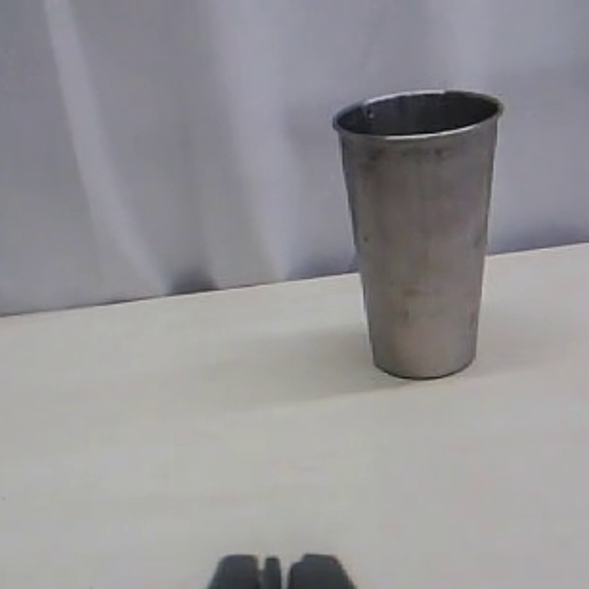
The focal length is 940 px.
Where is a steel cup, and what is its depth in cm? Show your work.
Position in the image: (417, 230)
Opposite edges: (390, 373), (420, 93)
Apparent size = sqrt((420 - 390)**2 + (373 - 93)**2) = 282 px
True size ~ 15.7 cm
Depth = focal length * true size / apparent size = 940 * 15.7 / 282 = 52.3 cm
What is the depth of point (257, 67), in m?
0.618
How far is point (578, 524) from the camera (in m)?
0.420
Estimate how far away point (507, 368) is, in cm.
54.7
